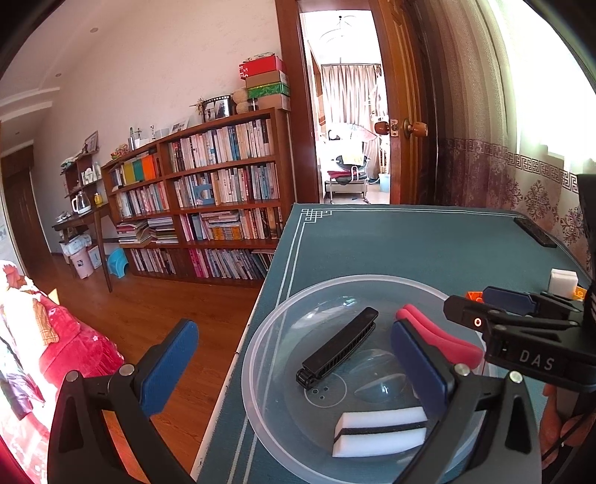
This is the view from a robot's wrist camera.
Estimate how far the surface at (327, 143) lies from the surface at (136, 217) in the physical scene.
316.8 cm
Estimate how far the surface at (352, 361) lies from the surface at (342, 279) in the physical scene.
9.4 cm
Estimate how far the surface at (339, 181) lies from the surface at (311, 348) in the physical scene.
307.7 cm
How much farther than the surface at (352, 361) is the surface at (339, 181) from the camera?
282.5 cm
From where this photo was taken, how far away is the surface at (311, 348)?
21.2 cm
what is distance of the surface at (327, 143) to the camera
354.2 cm
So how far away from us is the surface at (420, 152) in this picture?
76.8 cm
